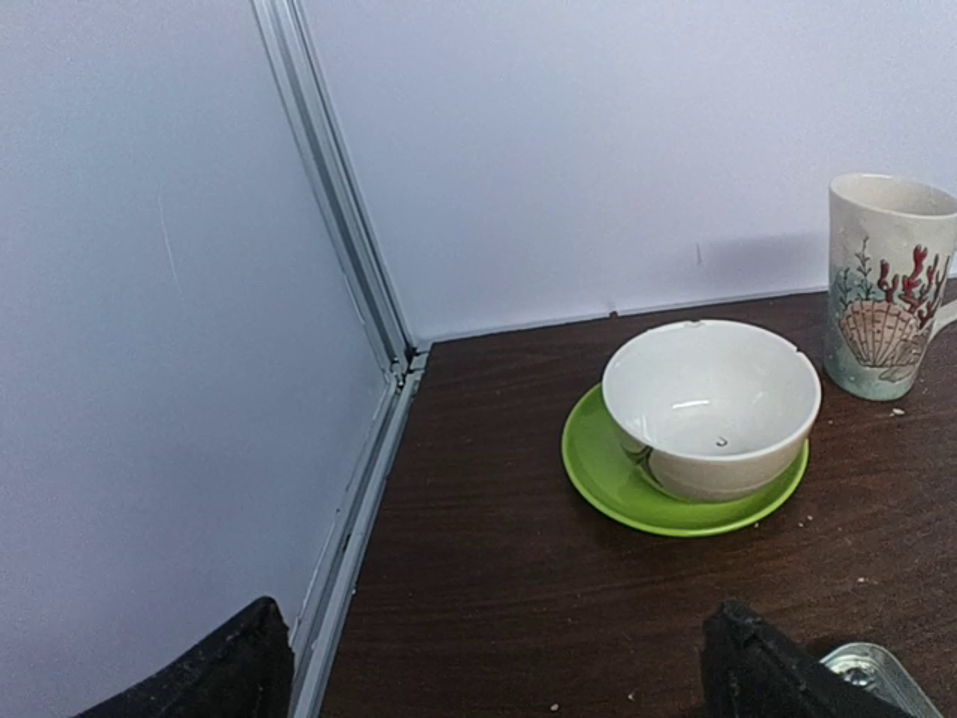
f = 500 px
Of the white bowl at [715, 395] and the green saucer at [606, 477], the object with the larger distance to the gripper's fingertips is the white bowl.
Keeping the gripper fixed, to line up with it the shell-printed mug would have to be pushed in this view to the left.
